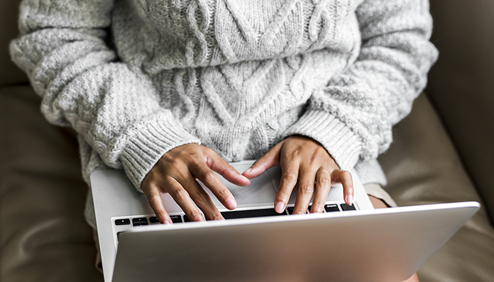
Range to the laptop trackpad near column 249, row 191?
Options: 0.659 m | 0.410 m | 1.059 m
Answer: 0.659 m
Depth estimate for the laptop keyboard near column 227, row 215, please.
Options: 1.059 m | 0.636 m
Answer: 0.636 m
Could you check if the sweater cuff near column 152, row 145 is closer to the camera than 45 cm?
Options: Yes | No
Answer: No
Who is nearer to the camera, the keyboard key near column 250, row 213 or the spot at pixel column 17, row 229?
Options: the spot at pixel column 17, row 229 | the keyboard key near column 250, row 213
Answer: the keyboard key near column 250, row 213
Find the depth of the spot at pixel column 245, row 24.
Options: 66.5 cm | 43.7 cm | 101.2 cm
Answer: 66.5 cm
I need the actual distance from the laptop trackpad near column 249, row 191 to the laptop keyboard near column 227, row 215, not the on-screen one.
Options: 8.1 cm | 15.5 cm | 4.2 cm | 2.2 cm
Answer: 4.2 cm
